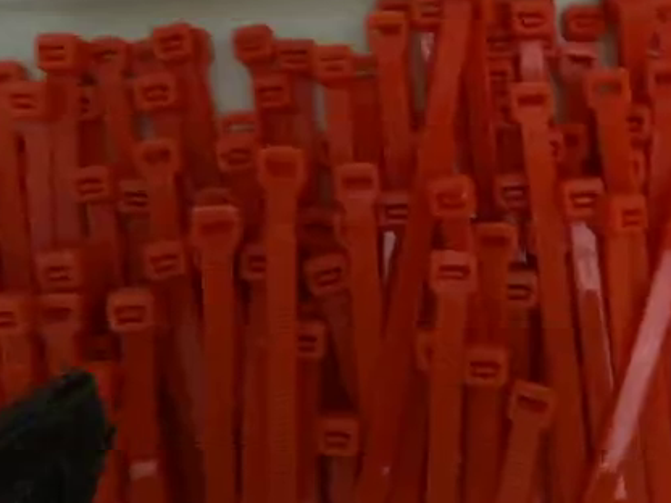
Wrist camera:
Question: How far left or right, up or down, and forward or back must the fingertips move to reach the tray seen at (x=204, y=2)? Tell me briefly.
Answer: About 4.9 cm left, 4.3 cm up and 8.2 cm forward.

